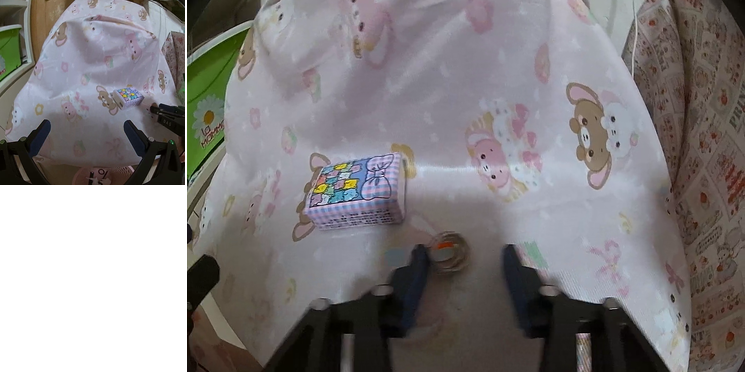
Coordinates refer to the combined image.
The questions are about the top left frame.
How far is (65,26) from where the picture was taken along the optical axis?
6.54 inches

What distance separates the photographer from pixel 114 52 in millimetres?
198

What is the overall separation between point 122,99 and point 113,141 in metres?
0.096

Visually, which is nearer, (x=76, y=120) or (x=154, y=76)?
(x=76, y=120)

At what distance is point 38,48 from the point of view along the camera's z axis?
0.531m

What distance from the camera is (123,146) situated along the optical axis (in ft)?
0.423

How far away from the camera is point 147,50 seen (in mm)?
187

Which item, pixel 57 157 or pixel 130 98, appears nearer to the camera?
pixel 57 157

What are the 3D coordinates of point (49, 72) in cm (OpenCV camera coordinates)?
(-10.4, -4.9, 19.3)

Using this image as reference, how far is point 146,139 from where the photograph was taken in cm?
6.3

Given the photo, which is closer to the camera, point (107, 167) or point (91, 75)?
point (107, 167)

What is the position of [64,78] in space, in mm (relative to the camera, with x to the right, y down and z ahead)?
(-72, -35, 213)

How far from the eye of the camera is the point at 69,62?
0.672 ft

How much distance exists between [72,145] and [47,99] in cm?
13.8

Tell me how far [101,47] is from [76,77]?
101 mm

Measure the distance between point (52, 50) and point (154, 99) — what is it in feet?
1.087

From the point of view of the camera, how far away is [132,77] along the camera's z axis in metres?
0.239
